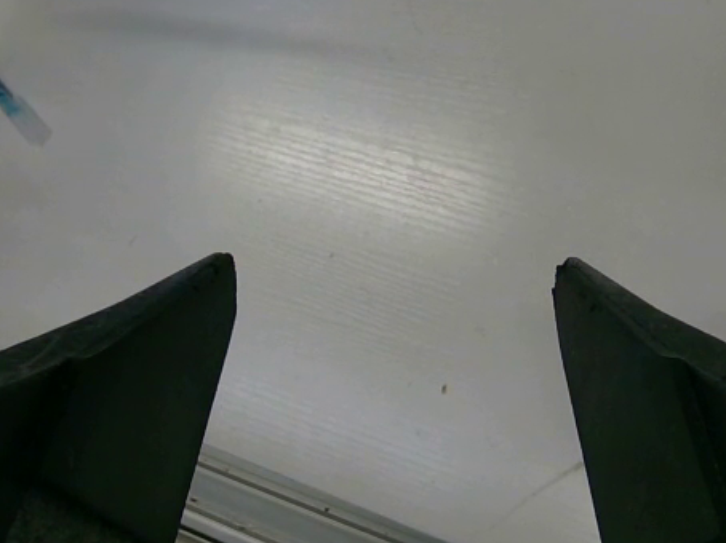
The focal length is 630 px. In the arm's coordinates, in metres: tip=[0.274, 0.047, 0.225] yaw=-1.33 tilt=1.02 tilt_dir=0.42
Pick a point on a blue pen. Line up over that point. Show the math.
Blue pen: at (13, 106)
Spot straight below the gripper: (514, 268)
Error right in the image ≈ -0.363 m
Error up in the image ≈ 0.118 m
Image right, in the arm's axes = (cos(yaw), sin(yaw)) = (cos(-1.33), sin(-1.33)) = (0.238, -0.971)
Image up, in the arm's axes = (-sin(yaw), cos(yaw)) = (0.971, 0.238)
Move = error right × image right + error up × image up = -0.363 × (0.238, -0.971) + 0.118 × (0.971, 0.238) = (0.028, 0.381) m
Target = tip + move = (0.274, 0.047) + (0.028, 0.381) = (0.302, 0.428) m
Length of the move = √(0.028² + 0.381²) = 0.382 m
Lined up already (within 0.02 m)? 0.382 ≥ 0.02, so no
